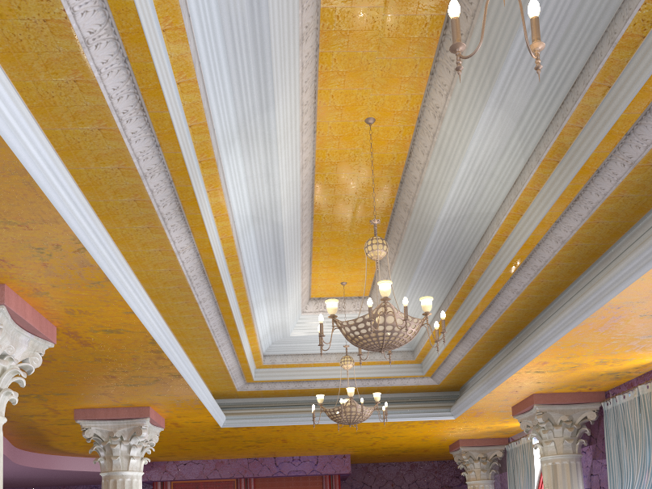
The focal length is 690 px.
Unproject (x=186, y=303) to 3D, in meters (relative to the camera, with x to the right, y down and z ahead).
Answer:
(-1.45, 0.60, 7.31)

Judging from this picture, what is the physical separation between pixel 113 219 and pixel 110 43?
73.2 inches

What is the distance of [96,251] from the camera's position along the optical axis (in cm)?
474

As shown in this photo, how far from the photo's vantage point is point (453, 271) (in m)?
8.25

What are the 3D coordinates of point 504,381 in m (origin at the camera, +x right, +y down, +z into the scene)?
(2.33, 1.74, 8.90)

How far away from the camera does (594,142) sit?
508cm

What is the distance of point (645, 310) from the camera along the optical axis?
20.7 feet

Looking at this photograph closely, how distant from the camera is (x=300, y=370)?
1121cm

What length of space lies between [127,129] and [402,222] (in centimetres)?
415

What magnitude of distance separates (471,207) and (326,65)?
203cm

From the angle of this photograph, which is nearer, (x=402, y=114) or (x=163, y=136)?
(x=163, y=136)

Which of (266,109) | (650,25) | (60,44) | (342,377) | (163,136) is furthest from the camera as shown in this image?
(342,377)

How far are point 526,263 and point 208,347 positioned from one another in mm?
4124

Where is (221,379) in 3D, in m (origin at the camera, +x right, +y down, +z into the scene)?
(-1.61, 2.01, 10.53)

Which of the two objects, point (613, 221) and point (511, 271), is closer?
point (613, 221)

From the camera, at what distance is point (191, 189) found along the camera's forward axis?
5378mm

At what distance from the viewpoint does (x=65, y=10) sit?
3.62 m

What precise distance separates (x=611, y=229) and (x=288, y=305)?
466 cm

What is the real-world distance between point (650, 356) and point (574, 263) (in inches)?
83.8

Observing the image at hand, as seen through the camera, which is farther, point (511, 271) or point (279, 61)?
point (511, 271)

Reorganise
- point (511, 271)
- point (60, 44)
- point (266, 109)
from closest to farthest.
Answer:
point (60, 44), point (266, 109), point (511, 271)

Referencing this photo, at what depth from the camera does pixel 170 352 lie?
708 cm

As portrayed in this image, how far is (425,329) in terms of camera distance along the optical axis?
10201 mm
